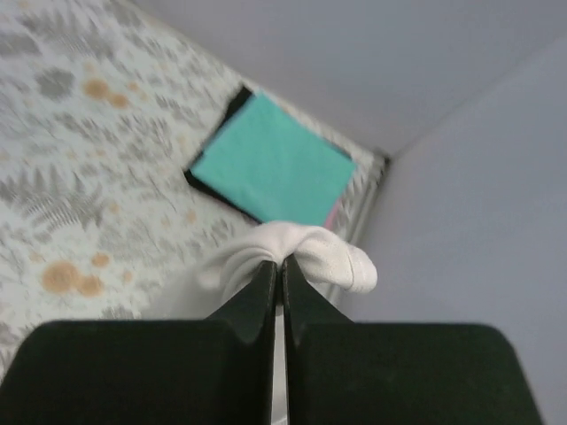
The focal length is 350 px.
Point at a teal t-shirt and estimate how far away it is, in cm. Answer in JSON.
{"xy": [276, 170], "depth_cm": 58.0}
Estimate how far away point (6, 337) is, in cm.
44.8
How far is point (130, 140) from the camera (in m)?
0.575
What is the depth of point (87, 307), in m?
0.486
